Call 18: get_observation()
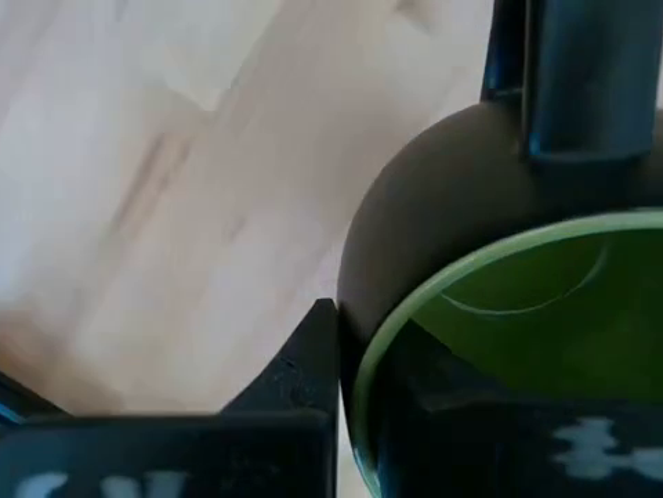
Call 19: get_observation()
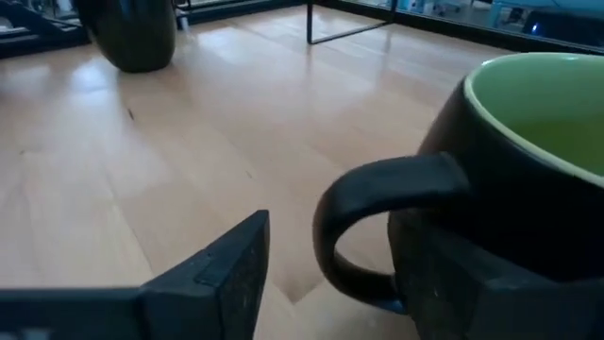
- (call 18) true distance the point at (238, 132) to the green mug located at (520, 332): 17 centimetres
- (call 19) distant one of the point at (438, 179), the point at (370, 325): the point at (370, 325)
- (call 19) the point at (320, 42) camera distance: 47 centimetres
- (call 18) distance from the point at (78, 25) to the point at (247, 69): 9 centimetres
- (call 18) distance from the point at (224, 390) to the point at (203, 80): 18 centimetres
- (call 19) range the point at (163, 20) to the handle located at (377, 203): 38 centimetres
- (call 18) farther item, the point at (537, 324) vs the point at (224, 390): the point at (224, 390)
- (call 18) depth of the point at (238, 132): 24 centimetres
